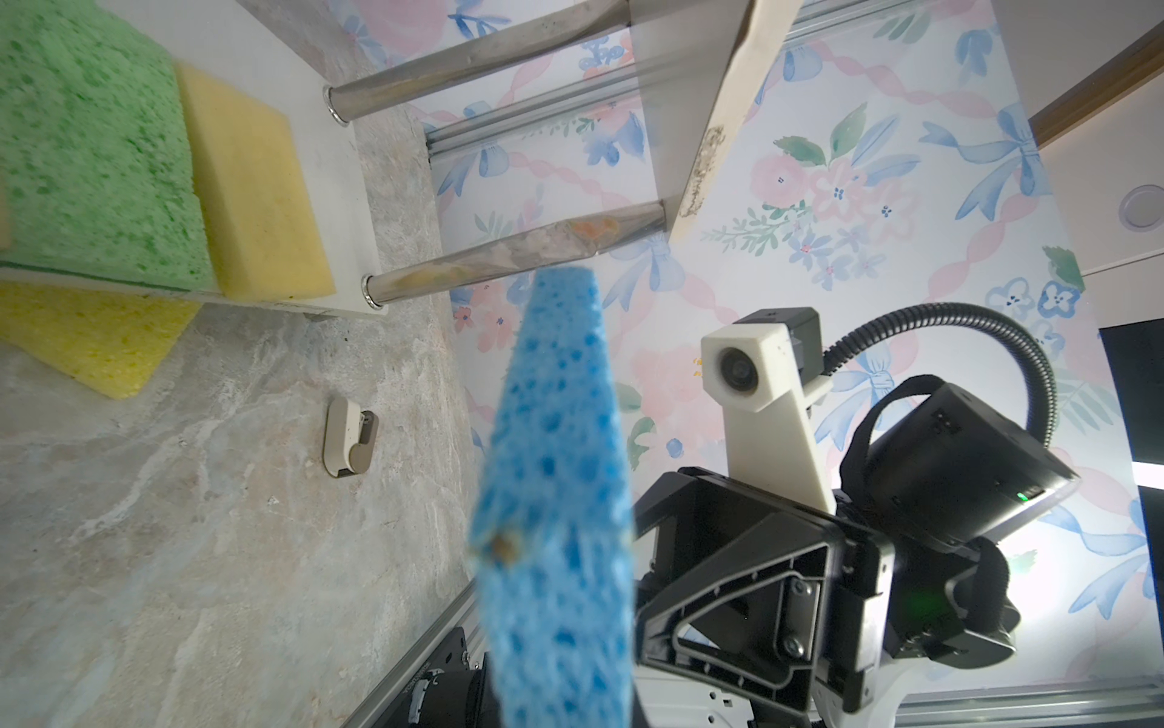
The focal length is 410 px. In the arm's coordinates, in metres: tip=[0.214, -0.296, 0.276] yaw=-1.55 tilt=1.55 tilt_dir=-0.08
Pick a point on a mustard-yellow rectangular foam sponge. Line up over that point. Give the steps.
Mustard-yellow rectangular foam sponge: at (268, 256)
Where the gripper would land: left of the image
Offset right in the image ≈ -0.064 m (measured parallel to the ground, though from here the point appears right of the landing spot)
Offset up in the image ≈ 0.188 m
Image right, in the arm's axes = (cos(yaw), sin(yaw)) = (cos(-1.55), sin(-1.55)) = (0.021, -1.000)
Image up, in the arm's axes = (-sin(yaw), cos(yaw)) = (1.000, 0.021)
Move = offset right × image right + offset up × image up = -0.064 × (0.021, -1.000) + 0.188 × (1.000, 0.021) = (0.187, 0.068) m
Target = tip + move = (0.214, -0.296) + (0.187, 0.068) = (0.401, -0.228) m
Length of the move = √(0.187² + 0.068²) = 0.199 m
Lined up already (within 0.02 m)? 0.199 ≥ 0.02, so no
